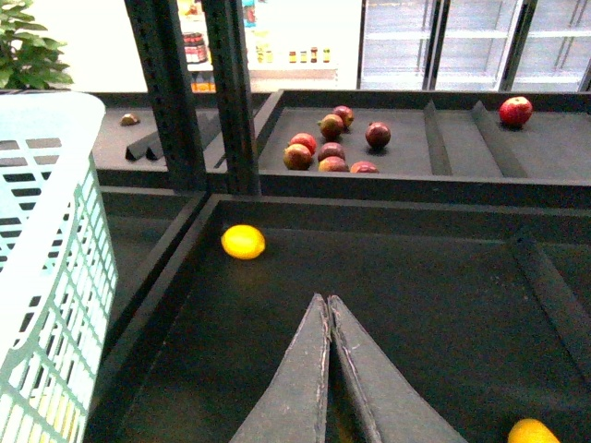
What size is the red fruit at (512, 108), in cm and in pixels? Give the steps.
Real size ≈ 10.2 cm
Opposite edges: (505, 101), (526, 122)
Size in pixels = √((526 − 505)² + (122 − 101)²) = 30 px
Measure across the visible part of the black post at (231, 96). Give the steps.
Real size ≈ 7.2 cm
Opposite edges: (217, 99), (251, 94)
Size in pixels = √((251 − 217)² + (99 − 94)²) = 34 px
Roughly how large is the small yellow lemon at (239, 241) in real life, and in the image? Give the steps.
Real size ≈ 8.9 cm
Opposite edges: (222, 241), (264, 241)
Size in pixels = 264 − 222 = 42 px
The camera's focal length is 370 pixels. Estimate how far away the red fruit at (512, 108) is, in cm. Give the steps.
Distance = focal length × real size ÷ size in pixels = 370 × 10.2 ÷ 30 = 125.8 cm
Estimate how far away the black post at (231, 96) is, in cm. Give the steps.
Distance = focal length × real size ÷ size in pixels = 370 × 7.2 ÷ 34 = 78.4 cm
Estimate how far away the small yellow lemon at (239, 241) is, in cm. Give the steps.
Distance = focal length × real size ÷ size in pixels = 370 × 8.9 ÷ 42 = 78.4 cm
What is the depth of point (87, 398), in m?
0.29
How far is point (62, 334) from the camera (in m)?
0.24
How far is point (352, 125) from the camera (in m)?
1.39
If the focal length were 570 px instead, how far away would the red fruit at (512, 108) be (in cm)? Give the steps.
Distance = focal length × real size ÷ size in pixels = 570 × 10.2 ÷ 30 = 193.8 cm
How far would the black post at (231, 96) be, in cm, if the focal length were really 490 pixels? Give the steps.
Distance = focal length × real size ÷ size in pixels = 490 × 7.2 ÷ 34 = 103.8 cm
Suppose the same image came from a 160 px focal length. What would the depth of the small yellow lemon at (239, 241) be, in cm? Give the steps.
Distance = focal length × real size ÷ size in pixels = 160 × 8.9 ÷ 42 = 33.9 cm
